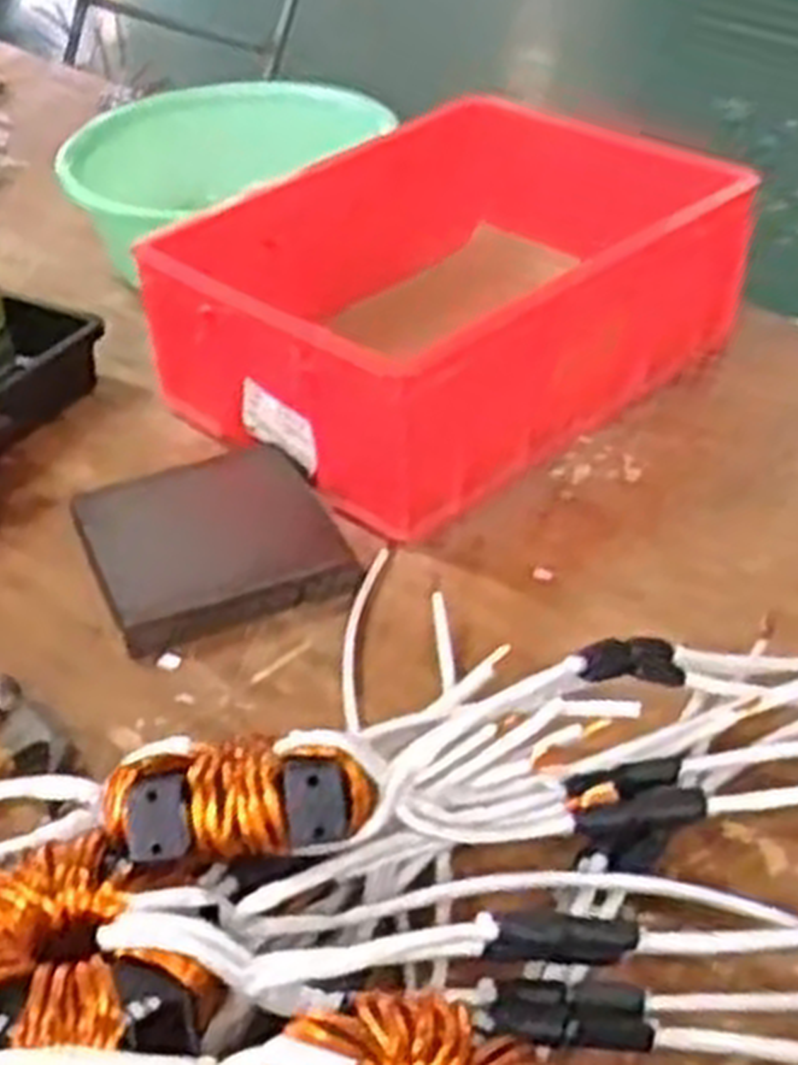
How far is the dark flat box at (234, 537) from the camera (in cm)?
93.7
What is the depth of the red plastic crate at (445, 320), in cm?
106.0
